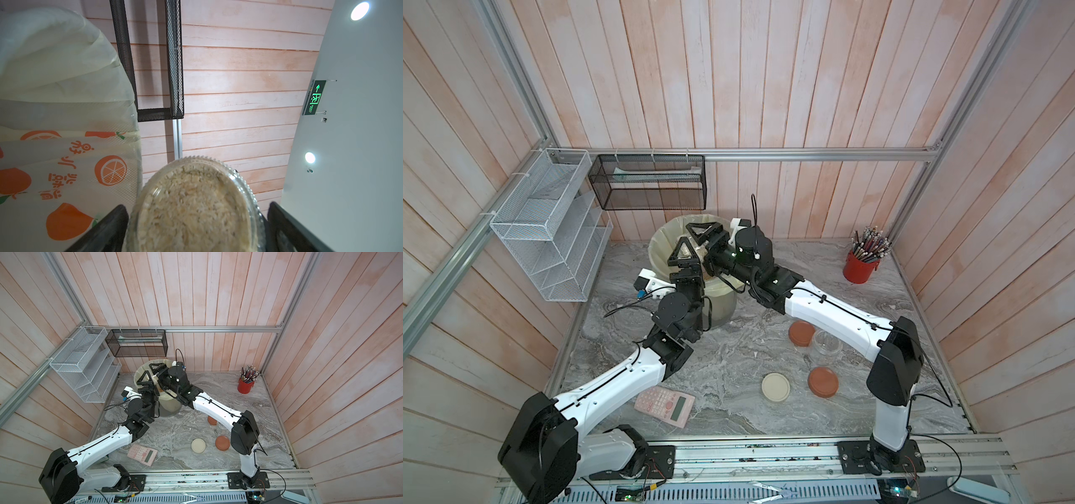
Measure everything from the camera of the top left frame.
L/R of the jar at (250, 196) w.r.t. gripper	Right
